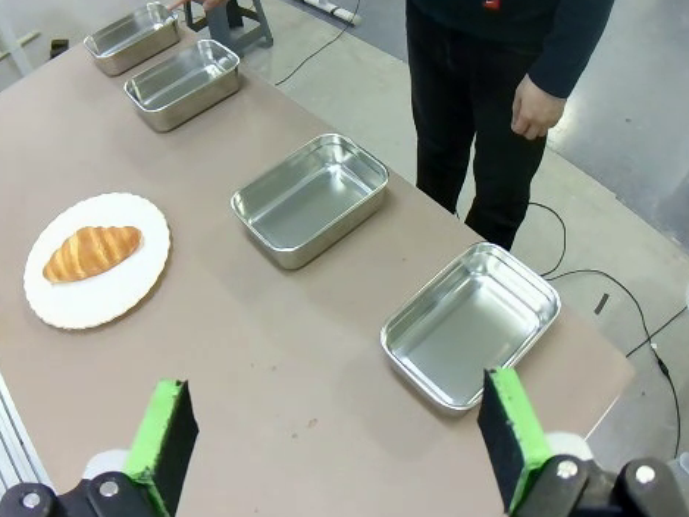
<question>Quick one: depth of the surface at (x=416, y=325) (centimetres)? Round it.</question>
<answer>59 centimetres</answer>
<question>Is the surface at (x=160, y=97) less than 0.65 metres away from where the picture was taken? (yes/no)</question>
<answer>No</answer>
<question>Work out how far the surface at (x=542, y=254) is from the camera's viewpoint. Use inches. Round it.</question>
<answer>65 inches</answer>
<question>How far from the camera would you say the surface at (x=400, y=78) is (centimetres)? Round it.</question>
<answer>226 centimetres</answer>
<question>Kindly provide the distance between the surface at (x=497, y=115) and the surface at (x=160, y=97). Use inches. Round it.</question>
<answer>25 inches</answer>
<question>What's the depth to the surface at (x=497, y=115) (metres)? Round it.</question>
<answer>0.96 metres</answer>
